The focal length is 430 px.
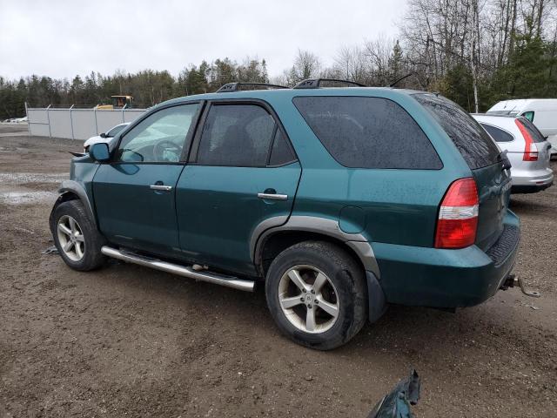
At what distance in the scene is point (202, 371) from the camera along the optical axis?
285 centimetres

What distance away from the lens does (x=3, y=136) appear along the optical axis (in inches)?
1201

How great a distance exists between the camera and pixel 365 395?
2.61m

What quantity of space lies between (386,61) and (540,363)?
40728mm

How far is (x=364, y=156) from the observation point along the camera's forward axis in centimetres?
276

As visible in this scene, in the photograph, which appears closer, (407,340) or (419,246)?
(419,246)

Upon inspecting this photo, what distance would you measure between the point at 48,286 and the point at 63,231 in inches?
24.7

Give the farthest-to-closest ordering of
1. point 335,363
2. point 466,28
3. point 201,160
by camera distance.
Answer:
point 466,28, point 201,160, point 335,363

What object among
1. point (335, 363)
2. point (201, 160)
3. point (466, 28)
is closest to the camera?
point (335, 363)

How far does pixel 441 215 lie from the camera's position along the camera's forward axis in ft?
8.12

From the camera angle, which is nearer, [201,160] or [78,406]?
[78,406]

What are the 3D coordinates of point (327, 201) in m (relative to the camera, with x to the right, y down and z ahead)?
(0.32, -0.05, 2.78)

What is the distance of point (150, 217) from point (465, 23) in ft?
108

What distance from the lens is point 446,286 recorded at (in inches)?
99.0

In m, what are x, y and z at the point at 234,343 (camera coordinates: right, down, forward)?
(-0.32, 0.99, 3.20)

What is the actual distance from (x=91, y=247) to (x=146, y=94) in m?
73.5

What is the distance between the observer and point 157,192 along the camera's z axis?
3625 mm

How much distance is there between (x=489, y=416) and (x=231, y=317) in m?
1.98

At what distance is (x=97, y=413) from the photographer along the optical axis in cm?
247

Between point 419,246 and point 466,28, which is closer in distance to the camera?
point 419,246

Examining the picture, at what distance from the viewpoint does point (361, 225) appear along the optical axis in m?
2.69

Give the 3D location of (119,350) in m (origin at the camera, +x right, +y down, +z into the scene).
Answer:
(-1.14, 1.01, 3.10)

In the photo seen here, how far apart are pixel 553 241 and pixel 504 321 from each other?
2799mm
